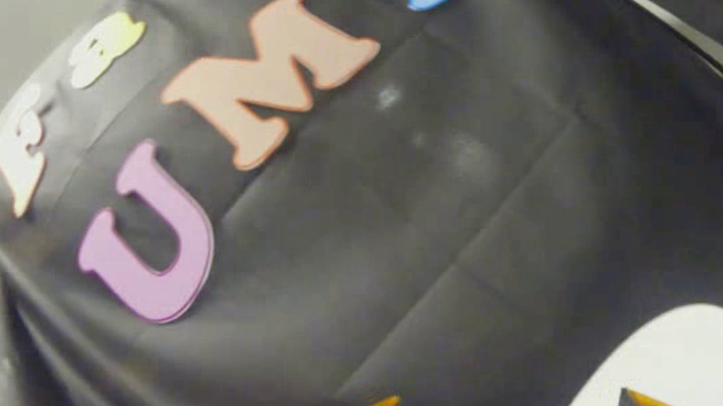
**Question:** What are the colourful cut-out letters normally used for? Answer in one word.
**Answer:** Decoration

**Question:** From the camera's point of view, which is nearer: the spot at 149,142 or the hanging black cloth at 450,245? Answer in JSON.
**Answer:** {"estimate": "hanging black cloth at 450,245"}

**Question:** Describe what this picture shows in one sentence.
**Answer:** Colourful cut-out letters, including a purple U and an orange M, are on a wrinkled black sheet, with part of a white rounded shape at the lower right.

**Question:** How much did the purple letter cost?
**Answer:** Can't tell from the photo.

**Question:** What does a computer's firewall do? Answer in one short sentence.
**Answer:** It monitors network traffic and blocks connections that aren't allowed.

